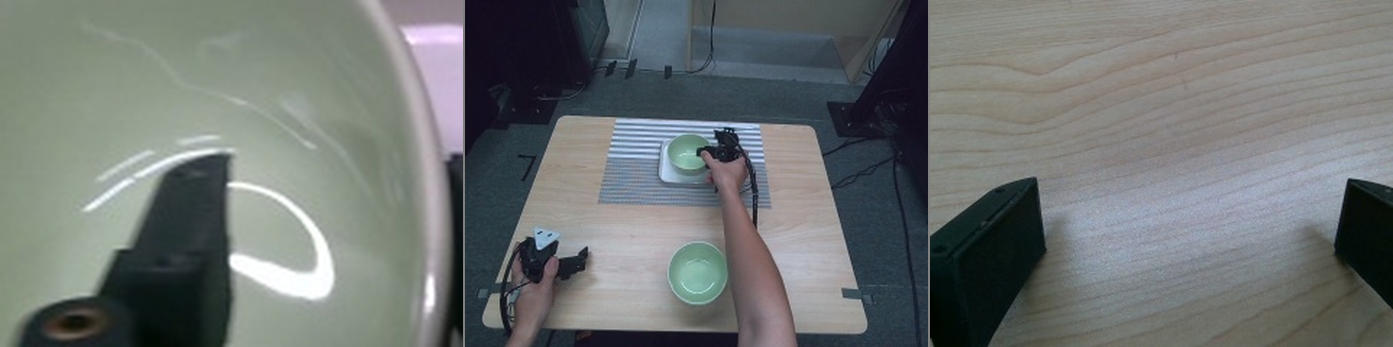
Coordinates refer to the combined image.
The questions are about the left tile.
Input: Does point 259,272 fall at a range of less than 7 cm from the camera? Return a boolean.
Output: false
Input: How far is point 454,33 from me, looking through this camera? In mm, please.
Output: 146 mm
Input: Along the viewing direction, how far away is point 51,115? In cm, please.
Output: 13.8 cm
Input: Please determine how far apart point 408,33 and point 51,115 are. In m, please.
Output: 0.079 m
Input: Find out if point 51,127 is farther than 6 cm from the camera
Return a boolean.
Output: true
